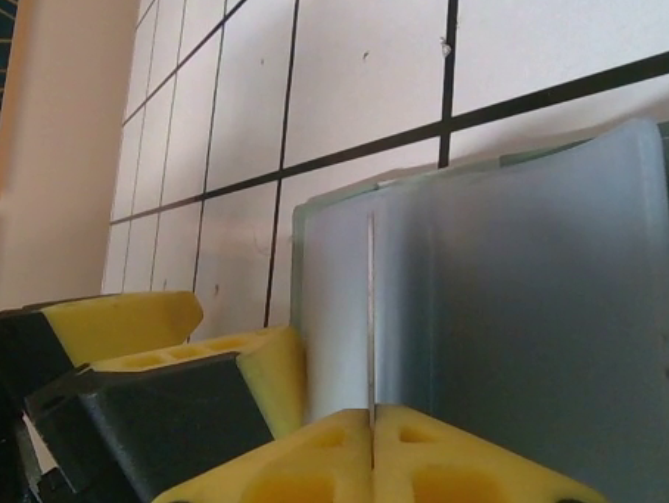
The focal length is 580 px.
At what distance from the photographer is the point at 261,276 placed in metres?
0.236

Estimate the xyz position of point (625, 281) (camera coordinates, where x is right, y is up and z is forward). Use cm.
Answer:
(4.6, -0.5, 9.0)

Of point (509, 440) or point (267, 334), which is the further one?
point (267, 334)

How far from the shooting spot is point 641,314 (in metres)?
0.087

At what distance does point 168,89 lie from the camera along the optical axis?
427 mm

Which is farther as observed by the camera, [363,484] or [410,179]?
[410,179]

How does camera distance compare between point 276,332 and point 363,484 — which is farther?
point 276,332

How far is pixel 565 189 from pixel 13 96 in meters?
0.645

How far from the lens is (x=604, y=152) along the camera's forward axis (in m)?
0.092

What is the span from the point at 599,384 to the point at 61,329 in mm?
206

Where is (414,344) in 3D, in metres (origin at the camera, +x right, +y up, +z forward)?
(0.019, -0.022, 0.136)

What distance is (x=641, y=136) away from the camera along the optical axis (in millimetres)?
87

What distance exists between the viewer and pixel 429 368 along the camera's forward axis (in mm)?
133

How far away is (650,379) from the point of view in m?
0.086

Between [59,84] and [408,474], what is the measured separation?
0.662 meters

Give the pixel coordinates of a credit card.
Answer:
[372,309]

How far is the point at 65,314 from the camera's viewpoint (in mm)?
236

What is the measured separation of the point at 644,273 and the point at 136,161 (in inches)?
18.76
